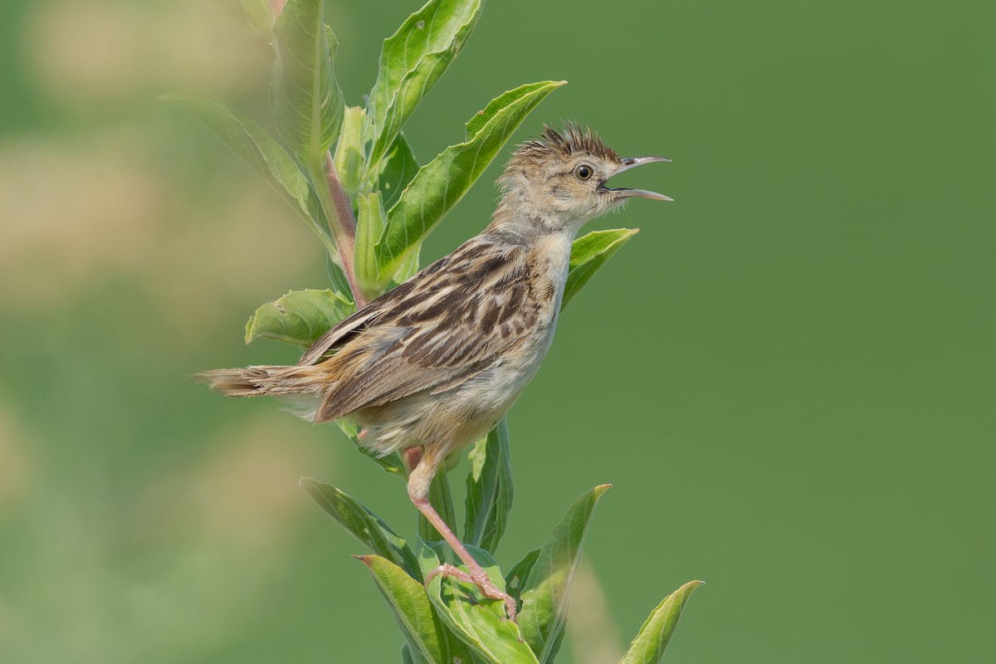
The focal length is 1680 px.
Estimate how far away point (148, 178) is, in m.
0.361
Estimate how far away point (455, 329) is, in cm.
34.5
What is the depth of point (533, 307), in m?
0.348
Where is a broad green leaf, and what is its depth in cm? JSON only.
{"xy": [454, 173], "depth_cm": 30.8}
